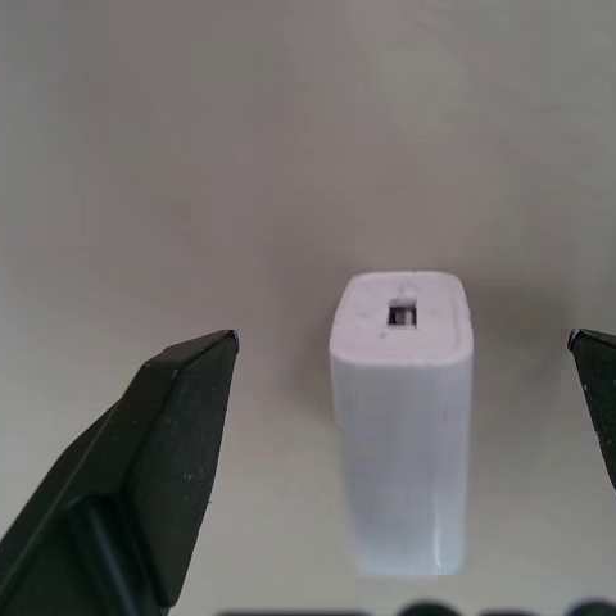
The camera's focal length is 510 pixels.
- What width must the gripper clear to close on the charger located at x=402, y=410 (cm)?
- 2.2 centimeters
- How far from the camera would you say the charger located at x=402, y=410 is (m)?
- 0.080 meters
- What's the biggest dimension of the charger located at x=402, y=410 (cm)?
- 5.8 centimeters
